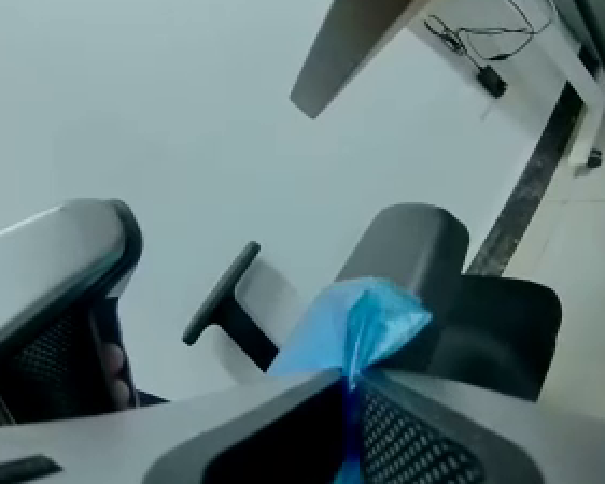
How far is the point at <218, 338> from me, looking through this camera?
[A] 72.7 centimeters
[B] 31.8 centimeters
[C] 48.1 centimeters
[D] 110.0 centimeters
A
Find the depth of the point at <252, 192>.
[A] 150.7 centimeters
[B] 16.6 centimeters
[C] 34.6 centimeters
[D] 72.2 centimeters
D
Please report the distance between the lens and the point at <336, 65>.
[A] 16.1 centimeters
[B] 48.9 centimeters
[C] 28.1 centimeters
A
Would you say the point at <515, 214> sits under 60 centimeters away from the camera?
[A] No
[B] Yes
A
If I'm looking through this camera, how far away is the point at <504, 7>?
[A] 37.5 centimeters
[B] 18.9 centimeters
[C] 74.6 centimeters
C
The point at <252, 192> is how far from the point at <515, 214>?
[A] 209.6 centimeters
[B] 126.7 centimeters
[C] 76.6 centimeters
C
